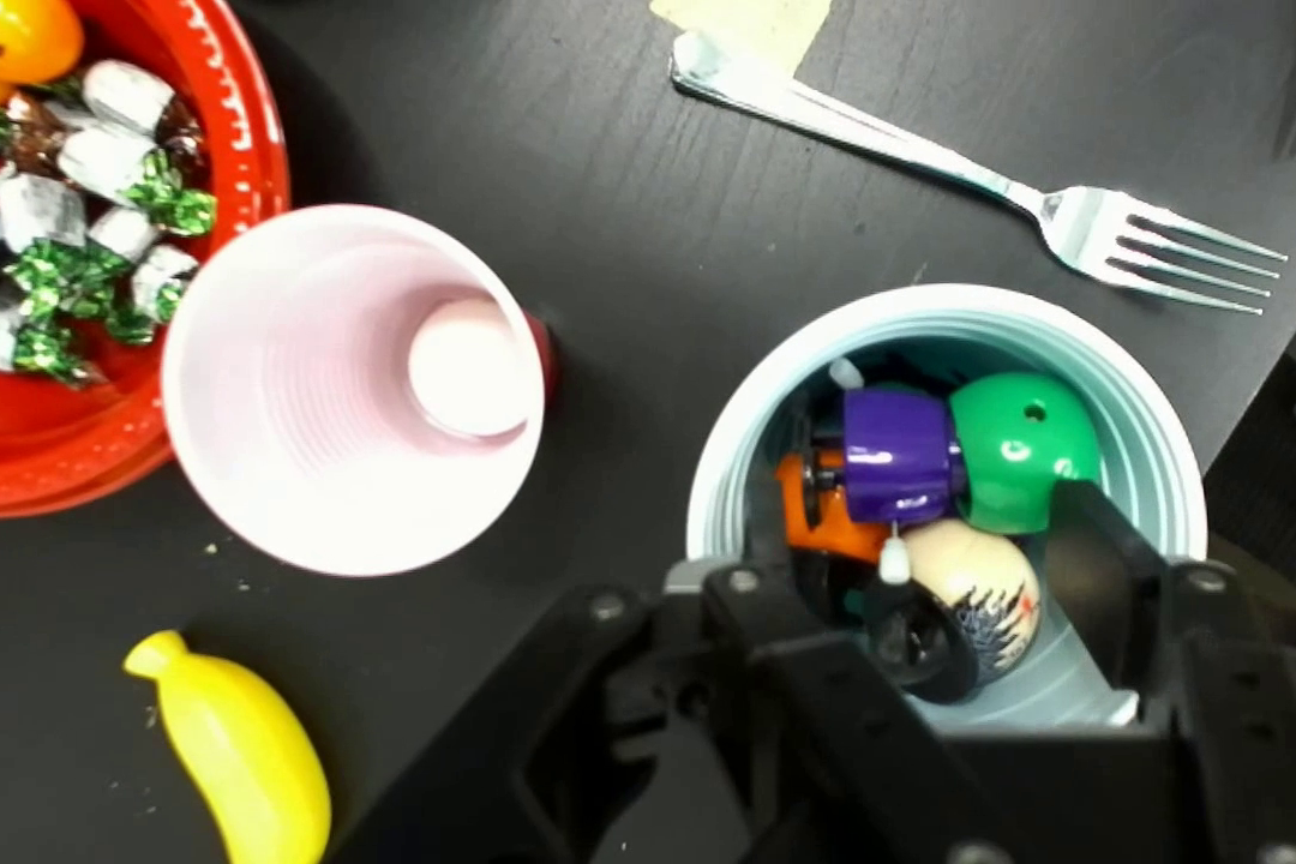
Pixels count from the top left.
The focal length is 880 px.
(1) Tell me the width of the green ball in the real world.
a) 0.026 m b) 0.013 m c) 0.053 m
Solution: a
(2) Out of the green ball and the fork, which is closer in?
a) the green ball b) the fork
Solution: a
